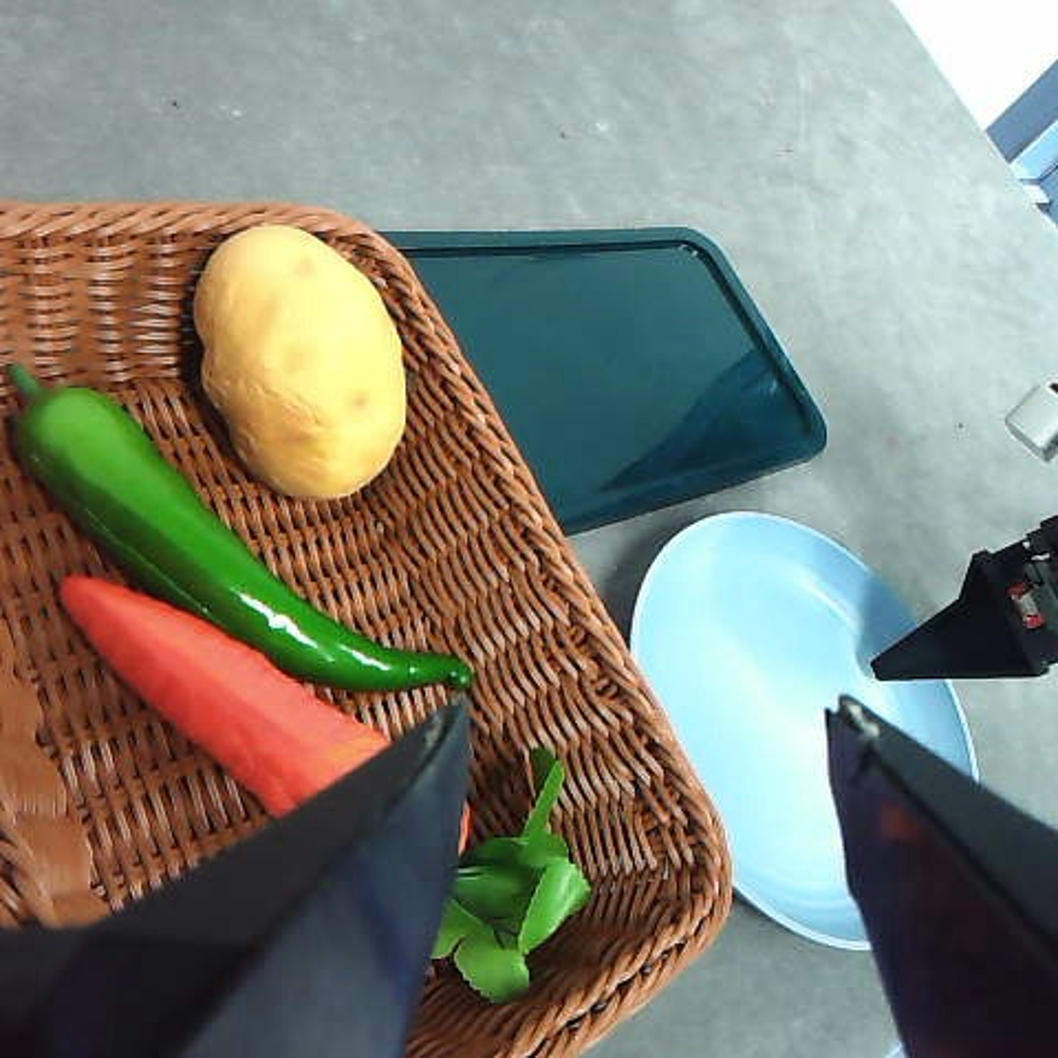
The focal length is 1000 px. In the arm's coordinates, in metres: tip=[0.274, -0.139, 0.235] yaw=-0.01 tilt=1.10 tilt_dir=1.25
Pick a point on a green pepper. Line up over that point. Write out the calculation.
Green pepper: at (84, 446)
Spot straight below the gripper: (245, 1039)
Gap right in the image ≈ -0.093 m
Gap up in the image ≈ 0.146 m
Image right, in the arm's axes = (cos(yaw), sin(yaw)) = (cos(-0.01), sin(-0.01)) = (1.000, -0.010)
Image up, in the arm's axes = (-sin(yaw), cos(yaw)) = (0.010, 1.000)
Move = gap right × image right + gap up × image up = -0.093 × (1.000, -0.010) + 0.146 × (0.010, 1.000) = (-0.092, 0.147) m
Goal = tip + move = (0.274, -0.139) + (-0.092, 0.147) = (0.182, 0.008) m
Length of the move = √((-0.092)² + 0.147²) = 0.173 m
Lined up to begin with (within 0.02 m)? 0.173 ≥ 0.02, so no
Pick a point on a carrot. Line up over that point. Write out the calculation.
Carrot: at (274, 737)
Spot straight below the gripper: (245, 1039)
Gap right in the image ≈ -0.020 m, ignoring height (the point only appears right of the landing spot because of the viewpoint)
Gap up in the image ≈ 0.068 m
Image right, in the arm's axes = (cos(yaw), sin(yaw)) = (cos(-0.01), sin(-0.01)) = (1.000, -0.010)
Image up, in the arm's axes = (-sin(yaw), cos(yaw)) = (0.010, 1.000)
Move = gap right × image right + gap up × image up = -0.020 × (1.000, -0.010) + 0.068 × (0.010, 1.000) = (-0.019, 0.068) m
Goal = tip + move = (0.274, -0.139) + (-0.019, 0.068) = (0.255, -0.071) m
Length of the move = √((-0.019)² + 0.068²) = 0.071 m
Lined up to begin with (within 0.02 m)? 0.071 ≥ 0.02, so no
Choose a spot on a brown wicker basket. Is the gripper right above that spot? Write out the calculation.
Brown wicker basket: at (73, 803)
Spot straight below the gripper: (245, 1039)
Gap right in the image ≈ -0.063 m
Gap up in the image ≈ 0.050 m
Image right, in the arm's axes = (cos(yaw), sin(yaw)) = (cos(-0.01), sin(-0.01)) = (1.000, -0.010)
Image up, in the arm's axes = (-sin(yaw), cos(yaw)) = (0.010, 1.000)
Move = gap right × image right + gap up × image up = -0.063 × (1.000, -0.010) + 0.050 × (0.010, 1.000) = (-0.062, 0.051) m
Goal = tip + move = (0.274, -0.139) + (-0.062, 0.051) = (0.212, -0.088) m
Length of the move = √((-0.062)² + 0.051²) = 0.080 m
Lined up (within 0.02 m)? 0.080 ≥ 0.02, so no
